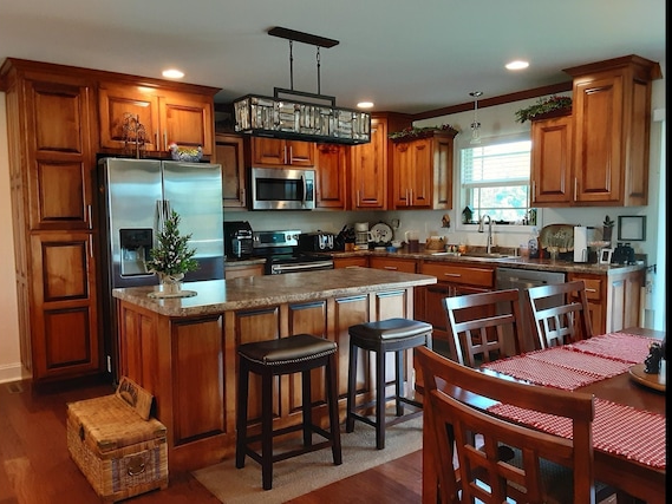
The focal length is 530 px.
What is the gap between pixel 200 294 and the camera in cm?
290

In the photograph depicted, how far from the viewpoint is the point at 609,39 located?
3.46 meters

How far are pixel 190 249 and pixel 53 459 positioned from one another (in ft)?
6.15

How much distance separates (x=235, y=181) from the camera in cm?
518

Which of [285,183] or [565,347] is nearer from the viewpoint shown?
[565,347]

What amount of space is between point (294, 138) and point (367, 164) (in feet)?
9.18

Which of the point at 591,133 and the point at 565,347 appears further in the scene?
the point at 591,133

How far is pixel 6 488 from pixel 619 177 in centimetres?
432

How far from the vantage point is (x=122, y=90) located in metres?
4.21

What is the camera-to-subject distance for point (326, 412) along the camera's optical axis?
324cm

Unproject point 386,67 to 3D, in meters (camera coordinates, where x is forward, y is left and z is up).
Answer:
(4.14, -0.40, 1.44)

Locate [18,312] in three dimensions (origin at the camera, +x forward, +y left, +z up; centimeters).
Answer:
(430, 261, -50)

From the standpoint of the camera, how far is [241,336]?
291 cm

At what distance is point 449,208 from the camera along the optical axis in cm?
576

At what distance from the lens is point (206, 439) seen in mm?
2788

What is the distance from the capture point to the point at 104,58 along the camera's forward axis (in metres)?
3.75

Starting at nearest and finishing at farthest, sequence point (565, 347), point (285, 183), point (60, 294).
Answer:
1. point (565, 347)
2. point (60, 294)
3. point (285, 183)

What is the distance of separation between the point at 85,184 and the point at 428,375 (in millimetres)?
3570

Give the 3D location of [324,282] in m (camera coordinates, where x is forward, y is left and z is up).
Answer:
(3.28, 0.07, -0.19)

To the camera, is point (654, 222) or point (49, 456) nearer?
point (49, 456)

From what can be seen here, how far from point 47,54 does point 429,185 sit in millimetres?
3651

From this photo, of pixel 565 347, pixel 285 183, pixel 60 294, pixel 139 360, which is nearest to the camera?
pixel 565 347

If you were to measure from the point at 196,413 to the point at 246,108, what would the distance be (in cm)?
170
